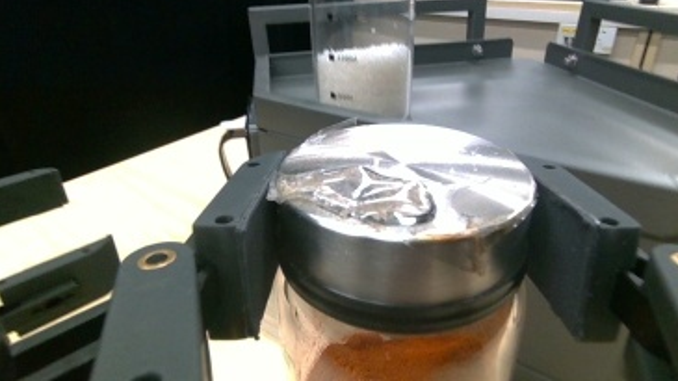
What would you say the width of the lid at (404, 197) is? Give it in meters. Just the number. 0.050
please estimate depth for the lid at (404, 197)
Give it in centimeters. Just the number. 8.1
